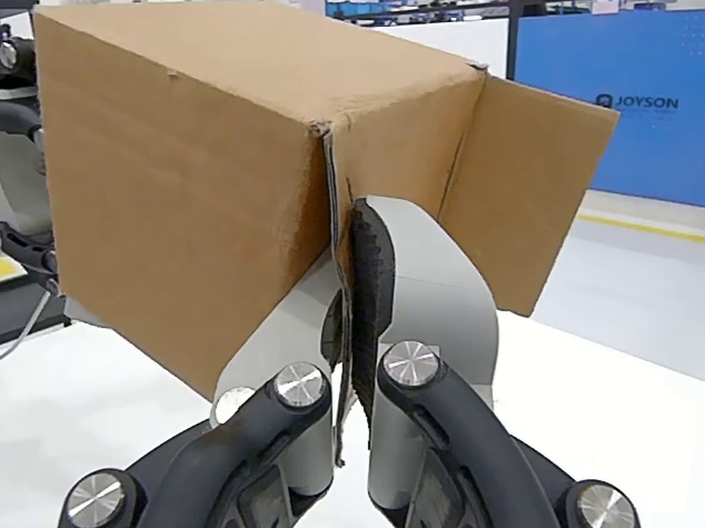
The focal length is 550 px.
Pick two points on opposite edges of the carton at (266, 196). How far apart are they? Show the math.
Real size ≈ 16.0 cm
Endpoints: (51, 204), (589, 186)
Size in the image = √((589 − 51)² + (204 − 186)²) = 538 px
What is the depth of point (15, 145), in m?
0.195
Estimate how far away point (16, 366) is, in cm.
49.5
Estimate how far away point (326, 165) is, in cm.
10.5
